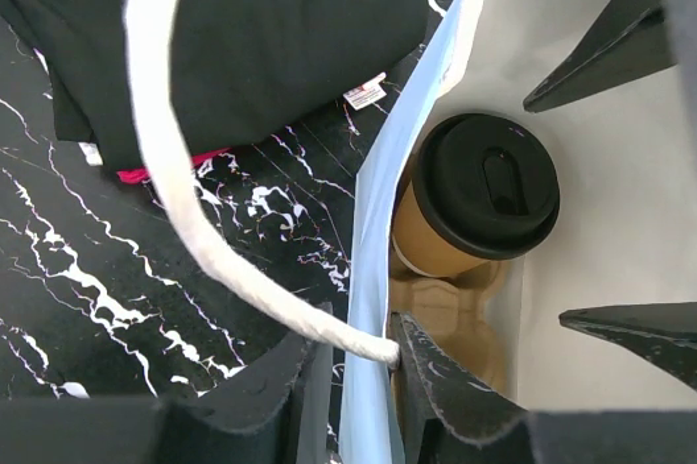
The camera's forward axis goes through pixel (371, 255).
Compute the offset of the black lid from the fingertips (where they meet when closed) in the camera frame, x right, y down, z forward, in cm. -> (6.5, -6.3, 13.6)
